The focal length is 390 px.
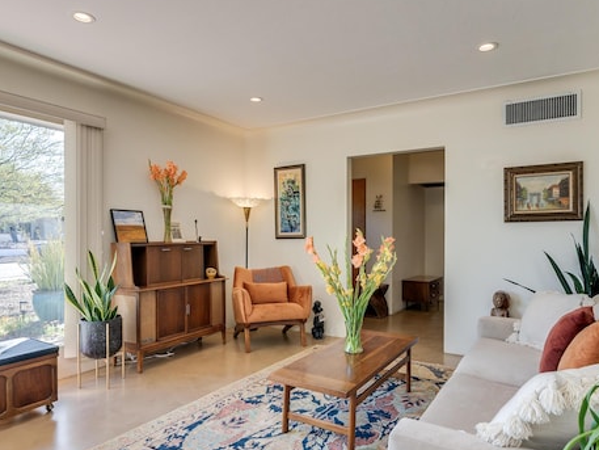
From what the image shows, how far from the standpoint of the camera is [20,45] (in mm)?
2952

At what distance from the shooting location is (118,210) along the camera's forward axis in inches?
154

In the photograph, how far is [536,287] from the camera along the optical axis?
3.60 m

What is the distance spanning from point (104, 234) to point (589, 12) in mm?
4180

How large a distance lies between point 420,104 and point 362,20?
1829mm

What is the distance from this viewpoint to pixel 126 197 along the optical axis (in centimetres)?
400

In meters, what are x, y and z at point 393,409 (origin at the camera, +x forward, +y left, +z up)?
(2.65, -0.67, -1.31)

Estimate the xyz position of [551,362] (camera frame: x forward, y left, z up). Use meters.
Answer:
(1.84, -1.25, -0.68)

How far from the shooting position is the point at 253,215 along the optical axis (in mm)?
5466

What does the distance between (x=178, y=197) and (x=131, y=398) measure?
2299 mm

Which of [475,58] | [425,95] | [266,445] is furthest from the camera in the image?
[425,95]

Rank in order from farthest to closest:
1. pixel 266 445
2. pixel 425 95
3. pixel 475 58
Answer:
pixel 425 95 > pixel 475 58 > pixel 266 445

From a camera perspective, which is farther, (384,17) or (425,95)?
(425,95)

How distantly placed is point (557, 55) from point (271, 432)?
3.45 meters

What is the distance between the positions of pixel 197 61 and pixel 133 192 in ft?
5.25

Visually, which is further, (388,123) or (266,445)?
(388,123)

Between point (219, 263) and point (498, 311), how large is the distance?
3.34 m

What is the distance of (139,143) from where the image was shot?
4.16m

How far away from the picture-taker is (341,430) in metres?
2.18

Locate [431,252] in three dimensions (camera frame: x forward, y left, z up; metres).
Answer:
(7.10, -2.48, -0.52)

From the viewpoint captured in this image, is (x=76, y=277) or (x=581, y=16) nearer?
(x=581, y=16)

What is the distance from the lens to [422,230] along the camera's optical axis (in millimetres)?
7109

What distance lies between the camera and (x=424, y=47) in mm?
2878
